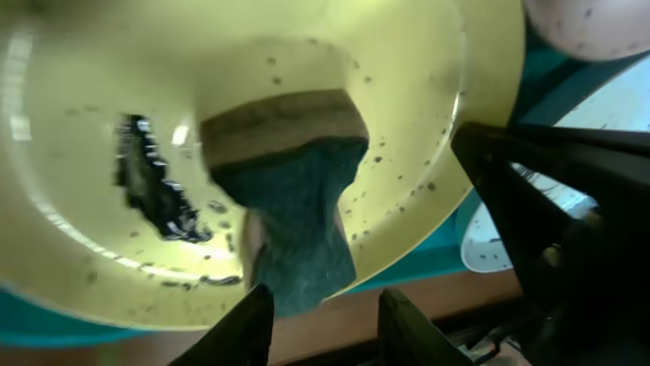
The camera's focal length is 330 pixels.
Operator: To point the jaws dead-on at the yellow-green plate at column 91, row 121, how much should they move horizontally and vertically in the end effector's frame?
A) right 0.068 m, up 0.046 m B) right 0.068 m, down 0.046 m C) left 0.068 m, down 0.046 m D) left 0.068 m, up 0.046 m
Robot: D
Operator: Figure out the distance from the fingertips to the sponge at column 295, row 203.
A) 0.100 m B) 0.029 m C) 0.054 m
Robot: B
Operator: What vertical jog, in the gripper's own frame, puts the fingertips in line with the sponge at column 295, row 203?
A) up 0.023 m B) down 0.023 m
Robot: A
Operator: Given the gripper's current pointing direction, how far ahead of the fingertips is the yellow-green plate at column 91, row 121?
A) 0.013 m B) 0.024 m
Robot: B
